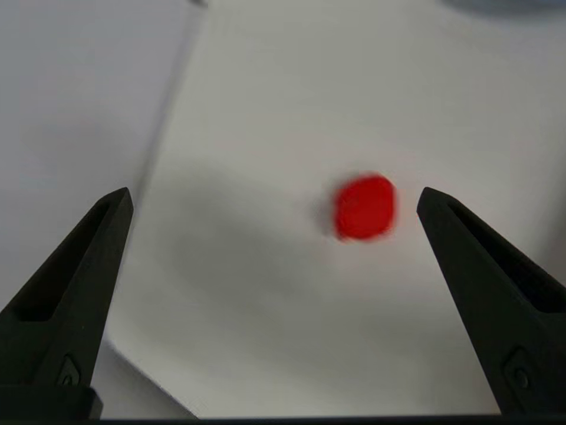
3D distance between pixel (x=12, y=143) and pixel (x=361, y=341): 0.326m
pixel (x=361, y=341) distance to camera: 0.301m
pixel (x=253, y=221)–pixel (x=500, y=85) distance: 0.211m
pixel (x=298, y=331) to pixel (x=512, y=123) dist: 0.220m
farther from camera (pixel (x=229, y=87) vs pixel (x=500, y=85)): pixel (x=229, y=87)
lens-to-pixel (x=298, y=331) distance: 0.324m
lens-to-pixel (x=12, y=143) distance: 0.297m
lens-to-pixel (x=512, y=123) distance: 0.264m
